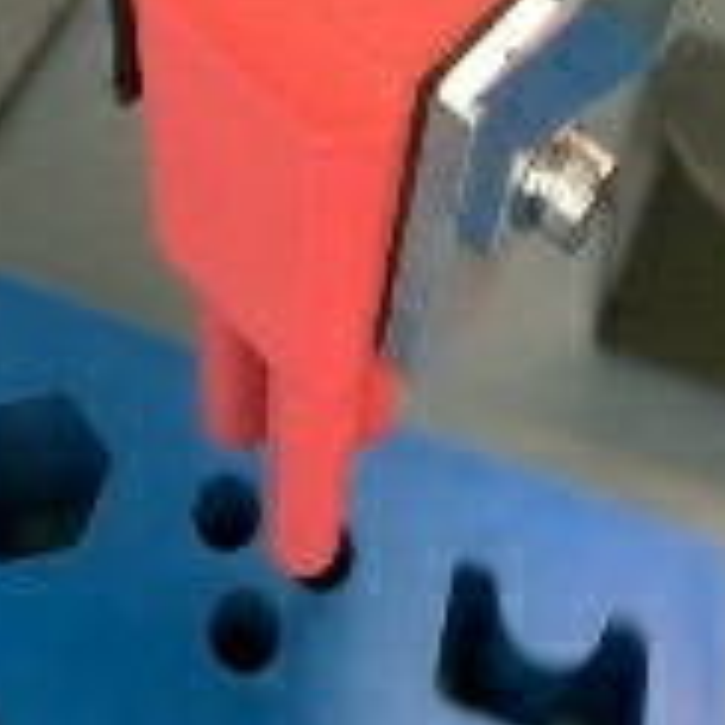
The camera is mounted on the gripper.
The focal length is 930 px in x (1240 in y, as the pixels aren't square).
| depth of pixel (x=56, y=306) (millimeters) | 277 |
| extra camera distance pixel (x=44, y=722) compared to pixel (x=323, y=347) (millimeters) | 80 |
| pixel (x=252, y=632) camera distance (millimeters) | 253 |
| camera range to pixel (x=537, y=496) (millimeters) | 268 |
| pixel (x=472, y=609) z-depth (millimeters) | 265 |
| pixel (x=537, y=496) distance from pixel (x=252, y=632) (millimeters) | 84 |
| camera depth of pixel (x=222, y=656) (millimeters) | 255 |
